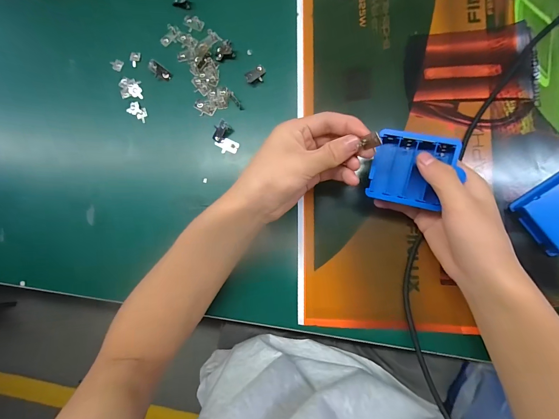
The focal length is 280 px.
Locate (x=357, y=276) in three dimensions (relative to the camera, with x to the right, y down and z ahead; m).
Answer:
(0.089, 0.076, 0.321)

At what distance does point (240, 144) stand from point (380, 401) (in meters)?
0.356

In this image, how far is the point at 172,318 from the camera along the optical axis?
28.4 cm

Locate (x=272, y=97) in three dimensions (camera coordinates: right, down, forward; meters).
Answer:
(-0.008, -0.138, 0.349)

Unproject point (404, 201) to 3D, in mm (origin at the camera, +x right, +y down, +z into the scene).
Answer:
(119, -8, 269)

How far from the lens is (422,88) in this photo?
32.0cm

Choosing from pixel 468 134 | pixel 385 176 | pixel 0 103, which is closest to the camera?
pixel 385 176

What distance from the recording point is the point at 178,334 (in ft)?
0.990

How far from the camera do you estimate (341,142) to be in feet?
0.833

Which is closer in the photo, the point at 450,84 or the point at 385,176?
the point at 385,176

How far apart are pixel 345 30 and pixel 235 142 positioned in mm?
188

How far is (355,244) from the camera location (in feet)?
1.063

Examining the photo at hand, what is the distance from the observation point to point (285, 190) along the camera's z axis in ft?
0.823

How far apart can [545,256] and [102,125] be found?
0.546 m

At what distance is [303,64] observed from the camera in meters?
0.344

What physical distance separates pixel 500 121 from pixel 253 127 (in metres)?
0.277

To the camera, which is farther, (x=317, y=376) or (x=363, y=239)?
(x=317, y=376)

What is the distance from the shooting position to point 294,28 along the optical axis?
1.140 ft

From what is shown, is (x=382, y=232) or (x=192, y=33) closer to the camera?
(x=382, y=232)

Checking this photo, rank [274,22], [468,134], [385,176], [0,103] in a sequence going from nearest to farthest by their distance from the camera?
[385,176]
[468,134]
[274,22]
[0,103]

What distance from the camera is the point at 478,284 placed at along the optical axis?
0.240 meters

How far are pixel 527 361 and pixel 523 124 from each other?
0.772 feet

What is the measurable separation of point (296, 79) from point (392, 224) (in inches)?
8.14
